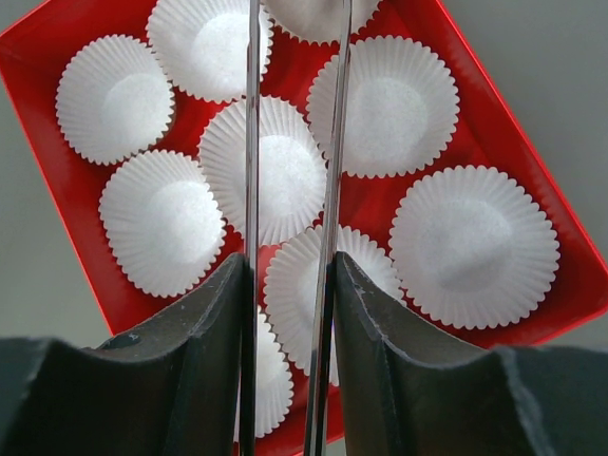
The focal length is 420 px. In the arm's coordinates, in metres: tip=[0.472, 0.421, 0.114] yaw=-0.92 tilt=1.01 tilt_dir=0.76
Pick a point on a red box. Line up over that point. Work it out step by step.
Red box: pixel (112, 1)
Going straight down, the gripper lands at: (315, 261)
Gap right in the image: about -0.109 m
Gap up in the image: about 0.141 m
Image right, in the arm's axes = (cos(yaw), sin(yaw)) = (cos(-0.92), sin(-0.92)) = (0.606, -0.796)
Image up, in the arm's axes = (-sin(yaw), cos(yaw)) = (0.796, 0.606)
Move = gap right * image right + gap up * image up = -0.109 * (0.606, -0.796) + 0.141 * (0.796, 0.606) = (0.046, 0.172) m
New position = tip + move = (0.472, 0.421) + (0.046, 0.172) = (0.518, 0.593) m
Length of the move = sqrt(0.046^2 + 0.172^2) = 0.178 m
Lined up before moving (within 0.02 m)? 0.178 >= 0.02, so no
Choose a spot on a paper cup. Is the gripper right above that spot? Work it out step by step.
Paper cup: pixel (475, 254)
Going straight down, the gripper lands at: (315, 261)
Gap right in the image: about 0.079 m
Gap up in the image: about 0.004 m
Image right, in the arm's axes = (cos(yaw), sin(yaw)) = (cos(-0.92), sin(-0.92)) = (0.606, -0.796)
Image up, in the arm's axes = (-sin(yaw), cos(yaw)) = (0.796, 0.606)
Move = gap right * image right + gap up * image up = 0.079 * (0.606, -0.796) + 0.004 * (0.796, 0.606) = (0.051, -0.060) m
New position = tip + move = (0.472, 0.421) + (0.051, -0.060) = (0.523, 0.361) m
Length of the move = sqrt(0.051^2 + (-0.060)^2) = 0.079 m
Lined up (within 0.02 m)? 0.079 >= 0.02, so no
